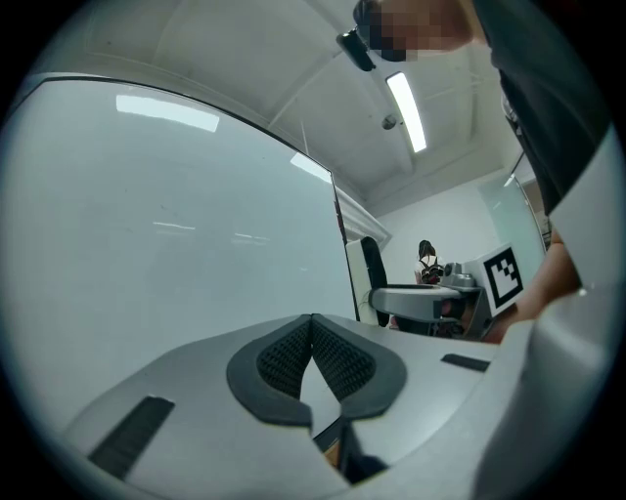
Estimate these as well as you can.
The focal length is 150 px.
Identify whichever of the spot at pixel (438,159) and the spot at pixel (202,195) lies farther from the camera.
A. the spot at pixel (438,159)
B. the spot at pixel (202,195)
Answer:
A
Is it the spot at pixel (312,189) or the spot at pixel (234,198) that's closer to the camera?
A. the spot at pixel (312,189)
B. the spot at pixel (234,198)
Answer:
B
how far the spot at pixel (234,198) from the spot at pixel (202,195)
A. 1.2 inches
B. 2.5 inches
Answer:
B
Tell me the distance from the viewpoint to the spot at pixel (371,297).
A. 9.9 inches
B. 6.2 inches
Answer:
B
what depth is the spot at pixel (288,312) at
A. 11.7 inches
B. 18.2 inches
Answer:
A
So how far away from us is the spot at pixel (211,253) in this picture?
A. 18.5 inches
B. 8.8 inches
C. 38.9 inches
D. 4.2 inches
Answer:
B
